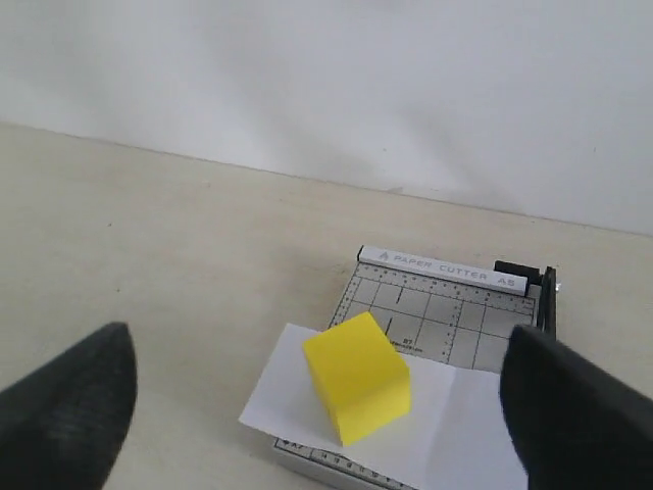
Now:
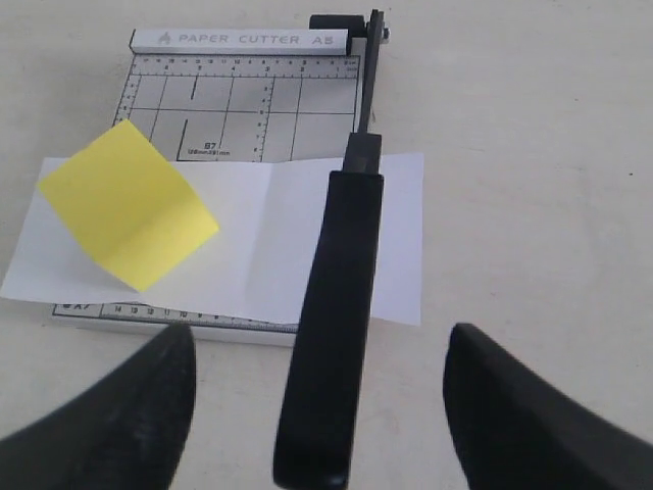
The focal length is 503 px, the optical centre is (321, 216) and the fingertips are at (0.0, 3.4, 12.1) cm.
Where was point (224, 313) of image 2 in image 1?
[409, 483]
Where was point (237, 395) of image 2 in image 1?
out of view
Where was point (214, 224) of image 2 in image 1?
[408, 405]
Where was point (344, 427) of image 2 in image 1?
out of view
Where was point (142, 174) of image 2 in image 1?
[376, 353]
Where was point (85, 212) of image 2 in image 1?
[335, 372]
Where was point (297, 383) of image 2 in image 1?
out of view
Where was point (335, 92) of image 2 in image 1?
[512, 322]
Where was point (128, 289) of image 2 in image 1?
[334, 441]
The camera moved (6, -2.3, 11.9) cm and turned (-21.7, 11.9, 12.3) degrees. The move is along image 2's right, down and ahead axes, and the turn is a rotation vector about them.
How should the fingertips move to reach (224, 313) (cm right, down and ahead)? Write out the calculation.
In image 1: (409, 483)
Lens distortion: small
With the camera's turn undone = (409, 483) rotated by (21.7, -11.9, -12.3) degrees = (328, 258)
Shift in x = 328 - 224 = 104 px
Pixels from centre = 328 - 321 = 7 px
Depth = (focal length × move right - pixels from centre × move ahead) / shift = (503 × 6 - 7 × 11.9) / 104 = (3018 - 83.3) / 104 = 2934.7 / 104 = 28.2 cm
Right of the camera = (x - centre x) × depth / focal length = (224 - 321) × 28.2 / 503 = -5.4 cm
Down from the camera = (y - centre y) × depth / focal length = (313 - 216) × 28.2 / 503 = 5.4 cm
From the fingertips = (right, down, depth) - fingertips = (-5.4, 5.4, 28.2) - (0.0, 3.4, 12.1) = (-5.4, 2.0, 16.1) cm
Between the fingers? no
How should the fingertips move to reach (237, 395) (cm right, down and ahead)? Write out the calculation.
In image 1: out of view, so can't triangulate
Depth ≈ 30.8 cm
Right of the camera = (x - centre x) × depth / focal length = (237 - 321) × 30.8 / 503 = -5.1 cm
Down from the camera = (y - centre y) × depth / focal length = (395 - 216) × 30.8 / 503 = 11.0 cm
From the fingertips = (right, down, depth) - fingertips = (-5.1, 11.0, 30.8) - (0.0, 3.4, 12.1) = (-5.1, 7.6, 18.7) cm
Between the fingers? no
